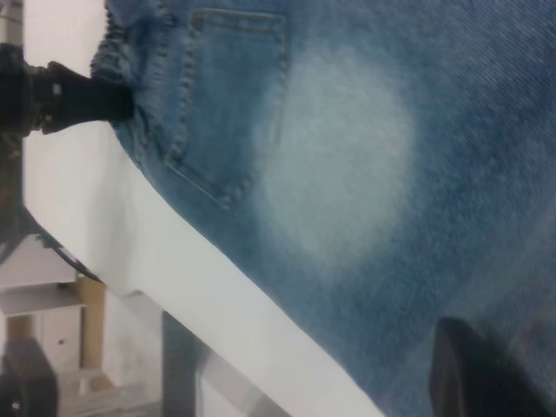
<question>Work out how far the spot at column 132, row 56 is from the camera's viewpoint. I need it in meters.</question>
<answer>approximately 0.44 m</answer>
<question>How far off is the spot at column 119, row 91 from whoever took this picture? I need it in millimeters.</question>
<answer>approximately 439 mm</answer>
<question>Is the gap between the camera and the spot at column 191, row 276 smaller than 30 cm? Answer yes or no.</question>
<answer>no</answer>
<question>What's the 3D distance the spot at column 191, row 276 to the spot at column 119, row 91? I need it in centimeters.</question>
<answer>approximately 17 cm</answer>
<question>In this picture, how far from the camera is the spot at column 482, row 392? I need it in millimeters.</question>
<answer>approximately 93 mm</answer>
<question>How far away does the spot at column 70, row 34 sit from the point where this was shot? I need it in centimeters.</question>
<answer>approximately 60 cm</answer>
